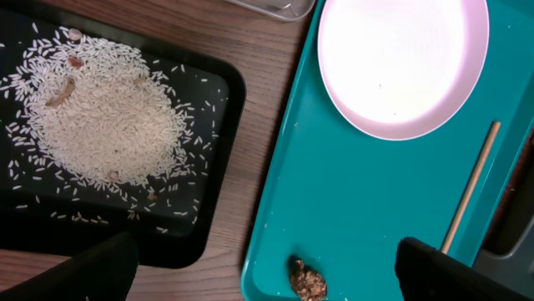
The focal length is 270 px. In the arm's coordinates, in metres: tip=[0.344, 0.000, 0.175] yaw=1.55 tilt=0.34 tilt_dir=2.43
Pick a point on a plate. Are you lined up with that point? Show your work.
Plate: at (403, 48)
Spot straight below the gripper: (229, 155)
Offset right in the picture: about 0.182 m
Offset up in the picture: about 0.102 m
Picture right, in the arm's axes = (cos(yaw), sin(yaw)) = (cos(1.55), sin(1.55)) = (0.021, 1.000)
Picture up, in the arm's axes = (-sin(yaw), cos(yaw)) = (-1.000, 0.021)
Move = offset right * picture right + offset up * picture up = 0.182 * (0.021, 1.000) + 0.102 * (-1.000, 0.021) = (-0.098, 0.184) m
New position = tip + move = (0.344, 0.000) + (-0.098, 0.184) = (0.246, 0.184) m
Length of the move = sqrt((-0.098)^2 + 0.184^2) = 0.208 m
Lined up (within 0.02 m)? 0.208 >= 0.02, so no
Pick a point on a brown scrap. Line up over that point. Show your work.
Brown scrap: at (54, 101)
Spot straight below the gripper: (229, 155)
Offset right in the picture: about -0.144 m
Offset up in the picture: about 0.046 m
Picture right, in the arm's axes = (cos(yaw), sin(yaw)) = (cos(1.55), sin(1.55)) = (0.021, 1.000)
Picture up, in the arm's axes = (-sin(yaw), cos(yaw)) = (-1.000, 0.021)
Move = offset right * picture right + offset up * picture up = -0.144 * (0.021, 1.000) + 0.046 * (-1.000, 0.021) = (-0.049, -0.143) m
New position = tip + move = (0.344, 0.000) + (-0.049, -0.143) = (0.295, -0.143) m
Length of the move = sqrt((-0.049)^2 + (-0.143)^2) = 0.151 m
Lined up already (within 0.02 m)? 0.151 >= 0.02, so no
